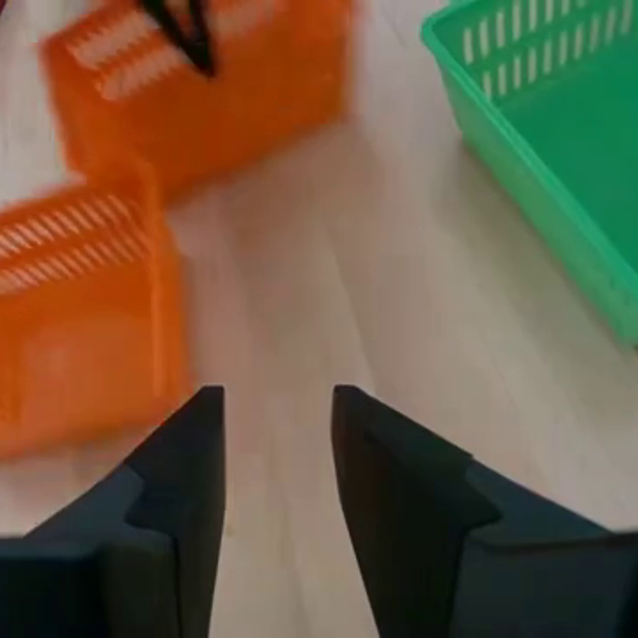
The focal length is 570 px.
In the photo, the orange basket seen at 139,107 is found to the left of the gripper.
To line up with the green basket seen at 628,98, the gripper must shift right.
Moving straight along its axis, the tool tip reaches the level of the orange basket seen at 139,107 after 0.185 m.
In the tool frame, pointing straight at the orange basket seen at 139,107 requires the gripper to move up.
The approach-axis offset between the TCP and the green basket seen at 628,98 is 0.160 m.
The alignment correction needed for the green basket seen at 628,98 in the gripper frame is 0.154 m right and 0.060 m up.
